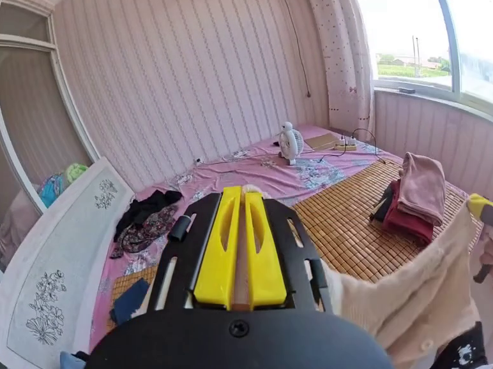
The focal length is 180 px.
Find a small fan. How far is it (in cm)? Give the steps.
Position in the image: (292, 142)
Edge pixels: (291, 123), (291, 165)
Apparent size = 165 − 123 = 42 px
Real size ≈ 36.1 cm
Depth = focal length × real size ÷ apparent size = 180 × 36.1 ÷ 42 = 154.7 cm
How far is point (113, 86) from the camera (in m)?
1.447
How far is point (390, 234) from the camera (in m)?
0.731
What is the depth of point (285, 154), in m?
1.599
